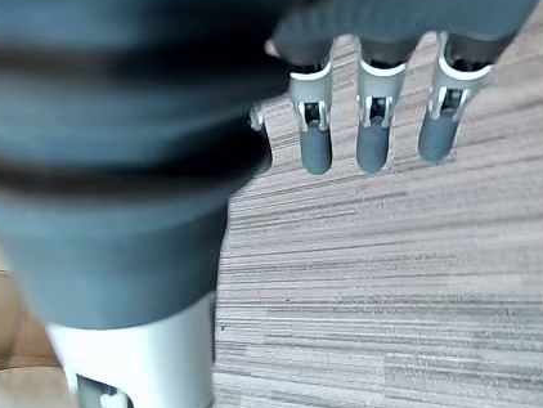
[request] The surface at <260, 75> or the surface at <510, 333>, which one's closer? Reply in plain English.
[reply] In the comparison between the surface at <510, 333> and the surface at <260, 75>, the closer to the camera is the surface at <260, 75>.
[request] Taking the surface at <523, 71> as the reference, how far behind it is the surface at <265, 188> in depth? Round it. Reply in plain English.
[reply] Seen from the camera, the surface at <265, 188> lies further off than the surface at <523, 71> by about 25 cm.
